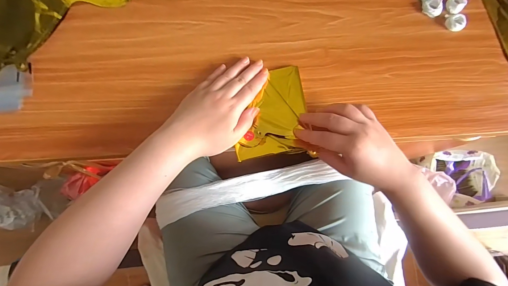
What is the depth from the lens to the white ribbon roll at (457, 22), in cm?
39.6
